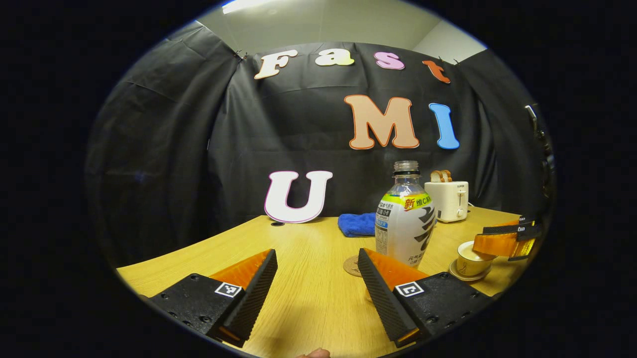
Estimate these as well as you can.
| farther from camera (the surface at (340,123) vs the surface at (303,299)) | The surface at (340,123) |
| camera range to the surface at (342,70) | 69.0 centimetres |
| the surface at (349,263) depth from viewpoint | 26.4 centimetres |
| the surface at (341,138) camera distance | 70.4 centimetres |
